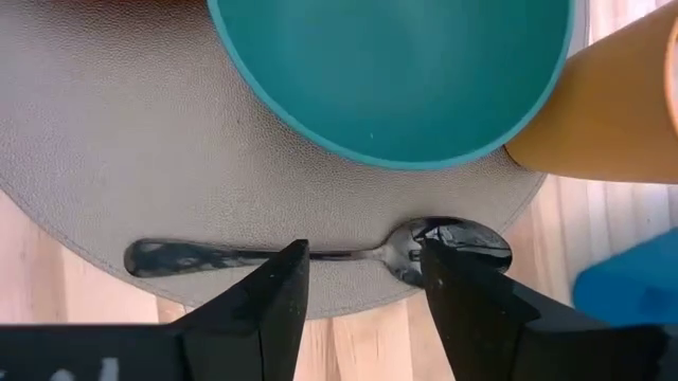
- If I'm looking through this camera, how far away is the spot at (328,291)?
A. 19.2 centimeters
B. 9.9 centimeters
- A
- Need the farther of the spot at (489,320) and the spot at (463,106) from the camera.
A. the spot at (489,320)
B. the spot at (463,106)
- B
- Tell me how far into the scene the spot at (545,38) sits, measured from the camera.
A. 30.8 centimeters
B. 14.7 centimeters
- B
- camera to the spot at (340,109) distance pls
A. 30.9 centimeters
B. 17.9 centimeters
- B
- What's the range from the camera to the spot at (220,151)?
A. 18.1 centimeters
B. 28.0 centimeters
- A
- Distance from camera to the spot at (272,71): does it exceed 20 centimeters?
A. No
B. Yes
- A
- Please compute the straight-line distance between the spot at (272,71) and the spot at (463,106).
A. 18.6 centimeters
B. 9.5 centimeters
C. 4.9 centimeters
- B
